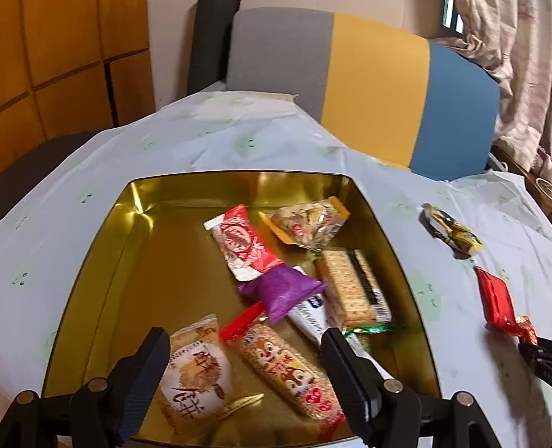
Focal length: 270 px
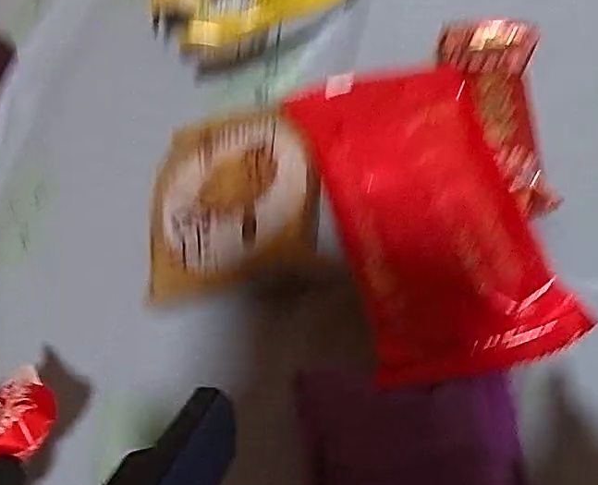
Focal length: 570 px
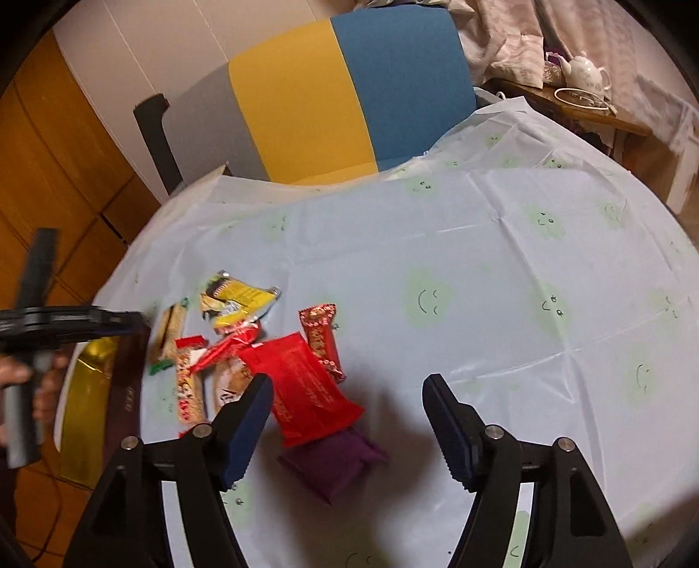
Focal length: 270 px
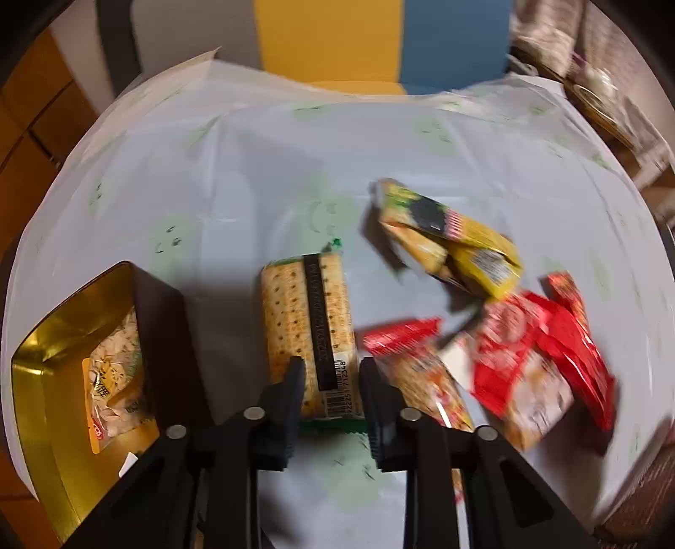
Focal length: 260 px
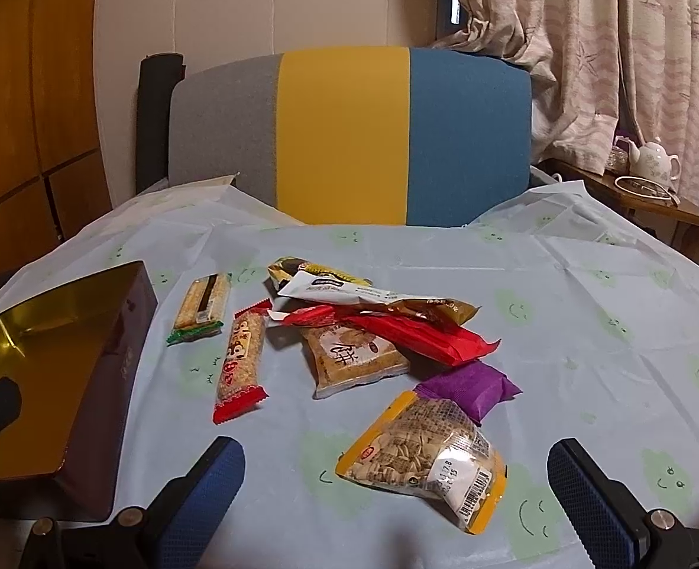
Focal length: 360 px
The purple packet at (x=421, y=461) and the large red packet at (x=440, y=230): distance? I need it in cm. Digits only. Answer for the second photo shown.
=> 6.6
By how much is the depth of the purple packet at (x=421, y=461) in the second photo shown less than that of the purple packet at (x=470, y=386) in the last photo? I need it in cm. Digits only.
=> 9.6
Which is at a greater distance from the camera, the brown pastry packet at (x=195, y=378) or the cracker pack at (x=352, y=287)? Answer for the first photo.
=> cracker pack
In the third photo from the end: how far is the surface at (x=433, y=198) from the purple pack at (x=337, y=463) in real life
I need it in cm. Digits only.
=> 31.7
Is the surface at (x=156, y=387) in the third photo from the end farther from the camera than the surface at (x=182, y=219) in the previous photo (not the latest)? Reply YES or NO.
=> YES
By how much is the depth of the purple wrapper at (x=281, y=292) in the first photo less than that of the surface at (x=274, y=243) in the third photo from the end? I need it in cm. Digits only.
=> 15.5
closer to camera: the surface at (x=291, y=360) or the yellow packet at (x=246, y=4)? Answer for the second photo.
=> surface at (x=291, y=360)
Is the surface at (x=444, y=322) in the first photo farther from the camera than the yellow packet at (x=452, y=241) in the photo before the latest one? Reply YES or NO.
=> YES
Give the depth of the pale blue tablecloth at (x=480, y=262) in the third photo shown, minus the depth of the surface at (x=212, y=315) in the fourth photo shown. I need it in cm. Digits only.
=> 8.6
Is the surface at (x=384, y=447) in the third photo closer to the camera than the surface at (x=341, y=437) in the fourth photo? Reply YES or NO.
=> NO
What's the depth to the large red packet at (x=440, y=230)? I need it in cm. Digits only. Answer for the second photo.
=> 16.2
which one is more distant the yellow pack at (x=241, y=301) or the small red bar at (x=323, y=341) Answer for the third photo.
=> yellow pack
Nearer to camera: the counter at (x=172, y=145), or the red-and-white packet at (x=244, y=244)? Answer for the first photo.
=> red-and-white packet
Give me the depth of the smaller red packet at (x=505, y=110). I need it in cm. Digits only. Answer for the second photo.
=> 17.8
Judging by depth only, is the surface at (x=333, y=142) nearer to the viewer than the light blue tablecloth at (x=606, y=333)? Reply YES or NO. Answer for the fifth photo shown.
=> NO
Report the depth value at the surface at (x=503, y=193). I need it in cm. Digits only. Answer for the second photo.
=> 16.0
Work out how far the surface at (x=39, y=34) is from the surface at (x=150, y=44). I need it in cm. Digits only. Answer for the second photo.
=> 12.1
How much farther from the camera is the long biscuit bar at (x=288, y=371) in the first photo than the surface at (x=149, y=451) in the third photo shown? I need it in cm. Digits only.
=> 10.5
